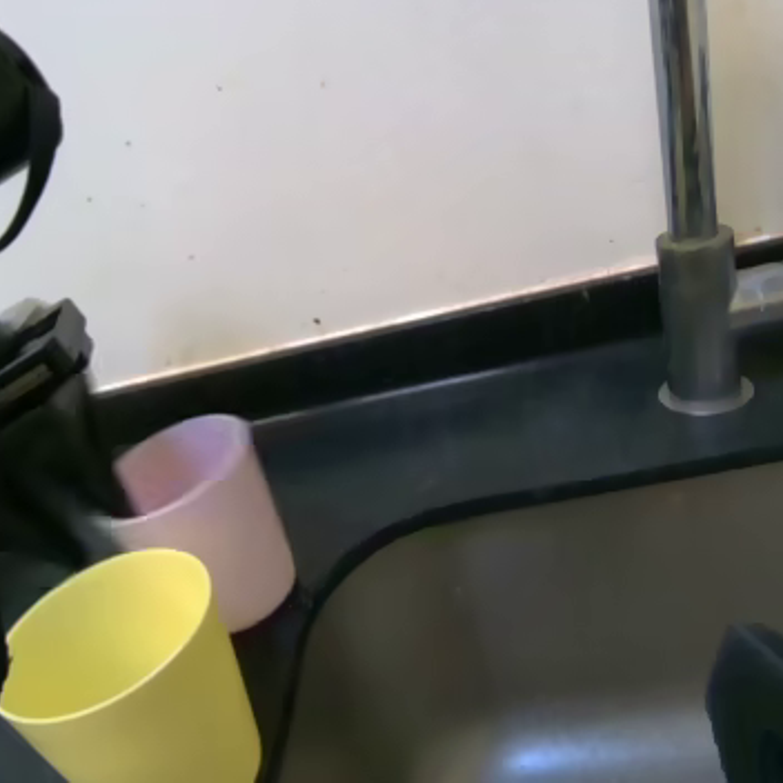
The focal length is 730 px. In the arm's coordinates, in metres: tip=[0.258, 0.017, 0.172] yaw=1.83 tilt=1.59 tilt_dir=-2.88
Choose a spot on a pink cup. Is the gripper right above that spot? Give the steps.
Pink cup: at (214, 517)
Going straight down, the gripper lands: below the image
Gap right in the image ≈ -0.097 m
Gap up in the image ≈ 0.177 m
Image right, in the arm's axes = (cos(yaw), sin(yaw)) = (cos(1.83), sin(1.83)) = (-0.256, 0.967)
Image up, in the arm's axes = (-sin(yaw), cos(yaw)) = (-0.967, -0.256)
Move = gap right × image right + gap up × image up = -0.097 × (-0.256, 0.967) + 0.177 × (-0.967, -0.256) = (-0.146, -0.139) m
Goal = tip + move = (0.258, 0.017) + (-0.146, -0.139) = (0.112, -0.122) m
Length of the move = √((-0.146)² + (-0.139)²) = 0.202 m
Lined up (within 0.02 m)? 0.202 ≥ 0.02, so no
